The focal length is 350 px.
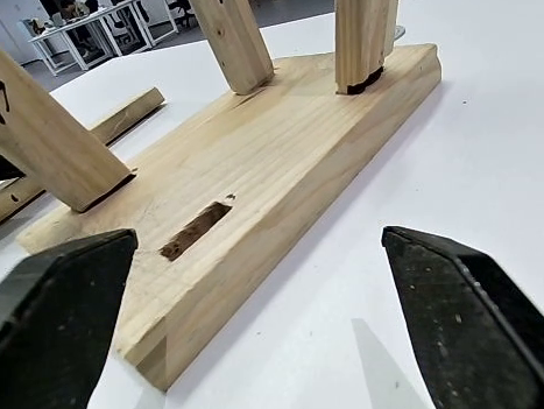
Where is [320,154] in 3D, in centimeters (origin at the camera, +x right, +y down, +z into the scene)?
(2.3, -2.3, 16.8)

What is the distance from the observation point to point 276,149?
18.5cm

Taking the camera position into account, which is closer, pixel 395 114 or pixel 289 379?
pixel 289 379

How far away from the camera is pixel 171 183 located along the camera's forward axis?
0.195 meters

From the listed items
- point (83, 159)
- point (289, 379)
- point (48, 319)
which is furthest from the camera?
point (83, 159)

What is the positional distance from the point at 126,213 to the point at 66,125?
6.1 cm

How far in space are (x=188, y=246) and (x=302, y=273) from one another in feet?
0.163

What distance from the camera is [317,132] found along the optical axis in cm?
18.6

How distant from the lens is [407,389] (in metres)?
0.103

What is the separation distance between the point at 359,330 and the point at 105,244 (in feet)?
0.285

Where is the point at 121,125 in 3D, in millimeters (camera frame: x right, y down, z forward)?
(-163, -86, 378)

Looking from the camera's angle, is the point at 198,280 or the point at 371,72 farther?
the point at 371,72

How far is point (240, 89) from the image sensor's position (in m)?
0.273

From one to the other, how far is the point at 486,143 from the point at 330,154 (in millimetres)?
73

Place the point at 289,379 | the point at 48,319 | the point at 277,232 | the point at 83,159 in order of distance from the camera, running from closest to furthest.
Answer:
the point at 48,319 < the point at 289,379 < the point at 277,232 < the point at 83,159

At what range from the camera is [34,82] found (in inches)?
7.16

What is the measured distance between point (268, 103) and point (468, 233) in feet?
0.496

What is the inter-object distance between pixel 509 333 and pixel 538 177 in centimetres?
11.9

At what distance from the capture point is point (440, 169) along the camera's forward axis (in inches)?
6.69

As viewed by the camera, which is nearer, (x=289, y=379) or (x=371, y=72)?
(x=289, y=379)

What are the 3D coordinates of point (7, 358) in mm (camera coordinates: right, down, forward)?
(-40, 23, 50)

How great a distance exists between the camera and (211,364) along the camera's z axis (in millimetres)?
128

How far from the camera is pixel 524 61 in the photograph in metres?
0.217
